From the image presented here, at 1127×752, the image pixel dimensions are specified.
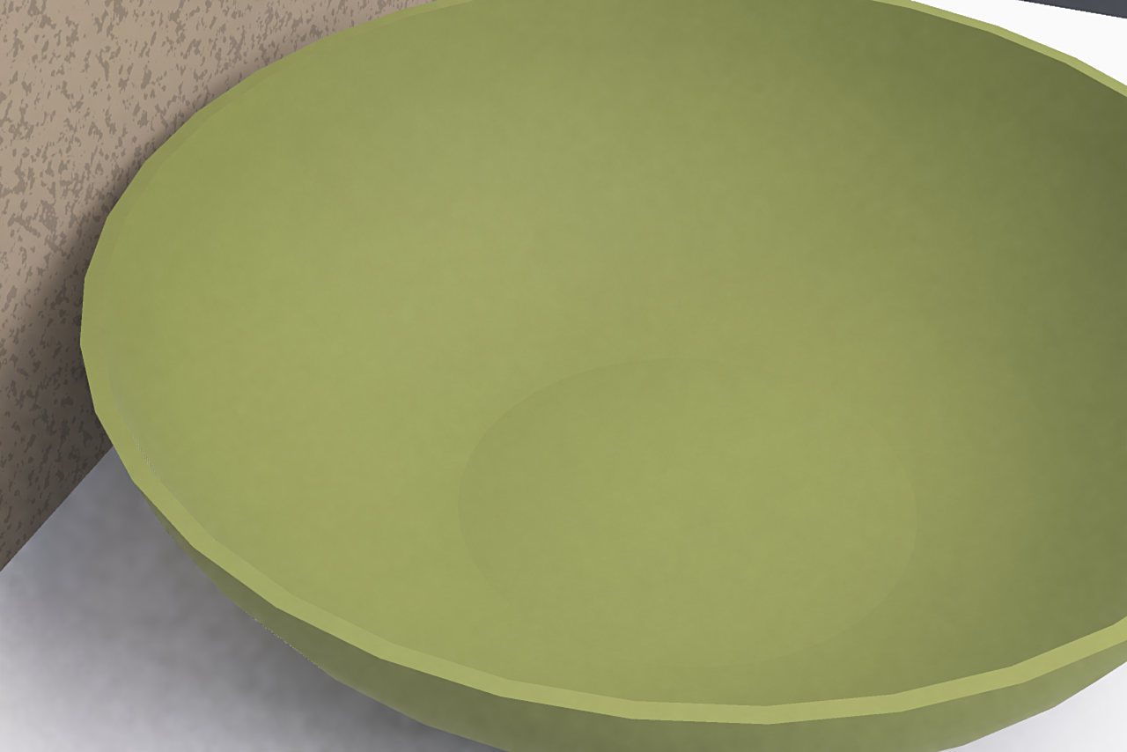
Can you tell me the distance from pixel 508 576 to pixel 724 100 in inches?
4.48

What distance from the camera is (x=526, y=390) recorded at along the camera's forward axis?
0.399 m

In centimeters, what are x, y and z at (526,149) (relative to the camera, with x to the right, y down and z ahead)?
(-0.7, -4.4, 41.9)

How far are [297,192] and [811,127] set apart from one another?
0.100m

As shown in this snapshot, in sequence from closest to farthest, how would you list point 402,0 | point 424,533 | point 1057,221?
point 424,533 → point 1057,221 → point 402,0

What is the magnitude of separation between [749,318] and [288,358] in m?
0.090

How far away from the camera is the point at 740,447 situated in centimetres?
38.7

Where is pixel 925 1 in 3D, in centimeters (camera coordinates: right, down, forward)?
(8.6, -8.9, 52.1)

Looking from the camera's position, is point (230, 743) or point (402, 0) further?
point (402, 0)

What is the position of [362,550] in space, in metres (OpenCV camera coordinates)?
(-0.033, 0.029, 0.359)

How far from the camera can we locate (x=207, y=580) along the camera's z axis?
366mm

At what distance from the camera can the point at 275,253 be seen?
1.276 feet

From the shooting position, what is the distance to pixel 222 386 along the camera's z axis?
36.5 cm

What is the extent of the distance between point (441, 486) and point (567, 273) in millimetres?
59

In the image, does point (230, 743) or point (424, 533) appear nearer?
point (230, 743)

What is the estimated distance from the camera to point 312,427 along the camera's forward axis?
37.6 cm

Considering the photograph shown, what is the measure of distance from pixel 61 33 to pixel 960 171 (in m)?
0.167

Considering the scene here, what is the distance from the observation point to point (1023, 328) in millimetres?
393

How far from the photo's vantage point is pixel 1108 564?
0.343 m

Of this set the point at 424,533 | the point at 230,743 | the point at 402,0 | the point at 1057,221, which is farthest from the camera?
the point at 402,0

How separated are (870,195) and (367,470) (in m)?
0.112

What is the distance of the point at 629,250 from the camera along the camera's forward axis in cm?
42.0
